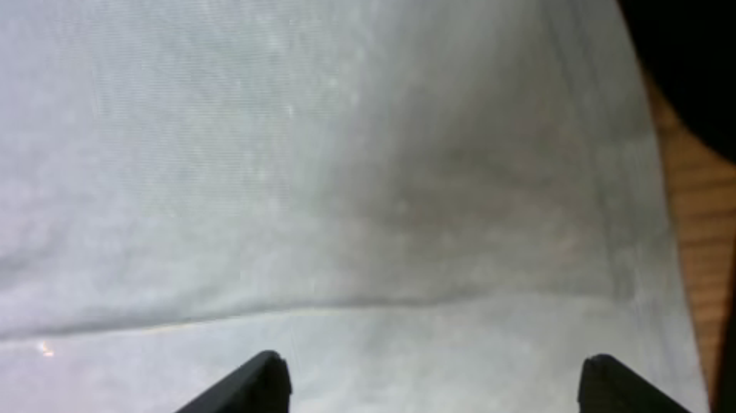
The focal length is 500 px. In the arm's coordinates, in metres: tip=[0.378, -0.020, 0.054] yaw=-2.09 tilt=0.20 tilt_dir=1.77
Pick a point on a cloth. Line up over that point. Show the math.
Cloth: pixel (302, 145)
Where the gripper would land: (465, 207)
Gap right in the picture: about -0.047 m
Gap up in the picture: about 0.016 m
Picture right, in the arm's axes = (cos(yaw), sin(yaw)) = (cos(-2.09), sin(-2.09)) = (-0.496, -0.868)
Picture up, in the arm's axes = (-sin(yaw), cos(yaw)) = (0.868, -0.496)
Move = gap right * picture right + gap up * picture up = -0.047 * (-0.496, -0.868) + 0.016 * (0.868, -0.496) = (0.037, 0.033) m
New position = tip + move = (0.378, -0.020) + (0.037, 0.033) = (0.415, 0.013) m
Length of the move = sqrt(0.037^2 + 0.033^2) = 0.050 m
Lined up already (within 0.02 m)? 0.050 >= 0.02, so no
